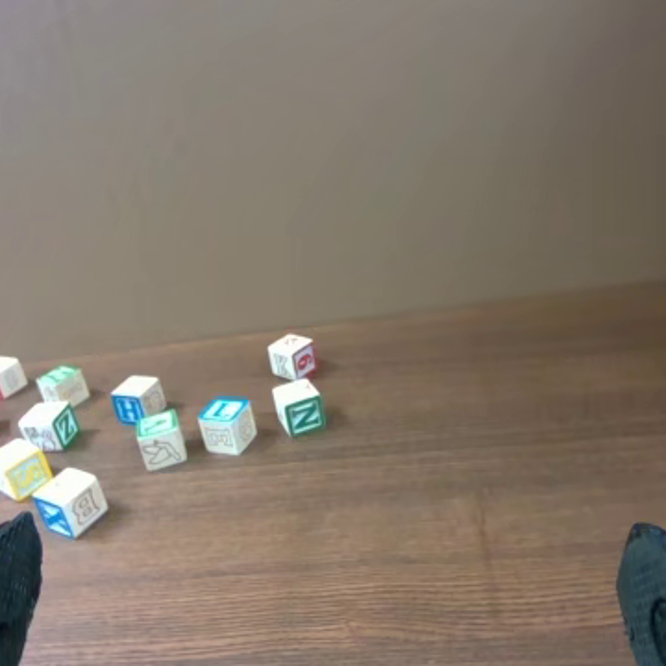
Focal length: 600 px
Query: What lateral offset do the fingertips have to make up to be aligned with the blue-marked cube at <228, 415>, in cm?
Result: 8 cm to the left
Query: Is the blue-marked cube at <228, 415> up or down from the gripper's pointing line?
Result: down
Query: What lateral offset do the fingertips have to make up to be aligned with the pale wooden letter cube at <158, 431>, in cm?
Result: 13 cm to the left
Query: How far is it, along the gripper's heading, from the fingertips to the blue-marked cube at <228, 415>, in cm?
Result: 30 cm
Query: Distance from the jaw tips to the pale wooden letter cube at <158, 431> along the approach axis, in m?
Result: 0.30 m
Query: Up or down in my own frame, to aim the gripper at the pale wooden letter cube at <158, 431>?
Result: down
